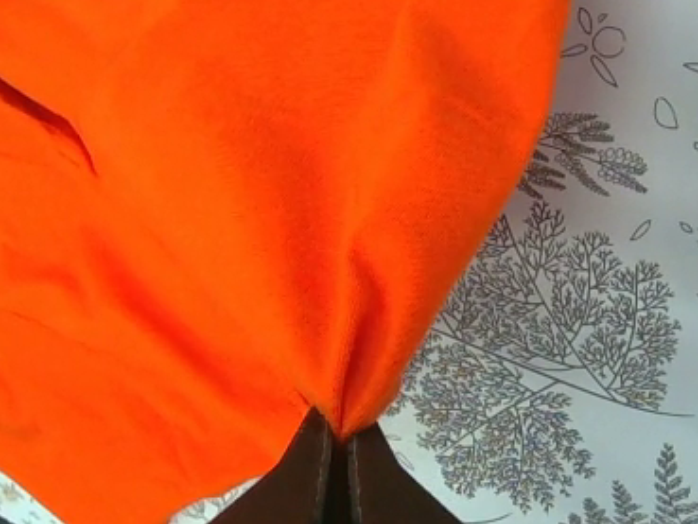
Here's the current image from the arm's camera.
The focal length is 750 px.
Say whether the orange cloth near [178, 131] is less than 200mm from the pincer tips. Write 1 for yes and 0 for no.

1

